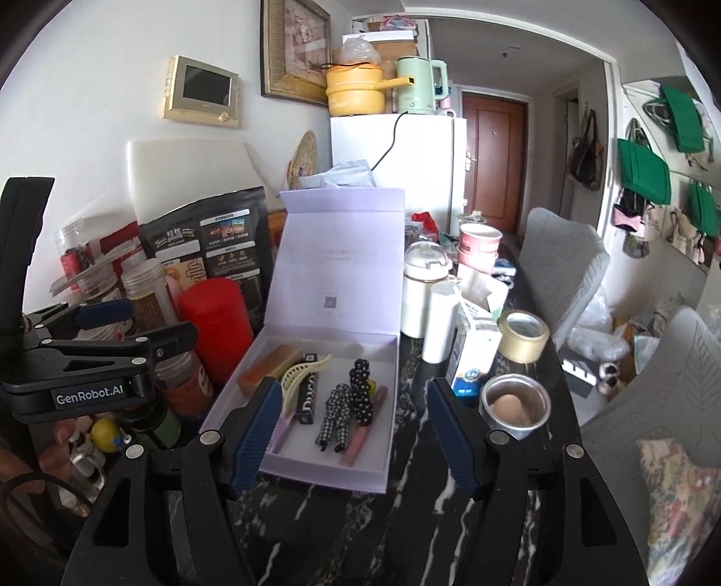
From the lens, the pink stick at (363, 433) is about 322 millimetres away.
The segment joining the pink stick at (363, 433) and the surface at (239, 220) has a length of 373 millimetres.
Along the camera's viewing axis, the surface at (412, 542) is 210 millimetres out.
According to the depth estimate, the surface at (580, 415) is 1025 millimetres from the camera.
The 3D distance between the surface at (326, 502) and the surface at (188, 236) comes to 441 millimetres.
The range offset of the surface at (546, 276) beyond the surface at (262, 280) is 157 millimetres.
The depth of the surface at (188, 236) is 394 millimetres.
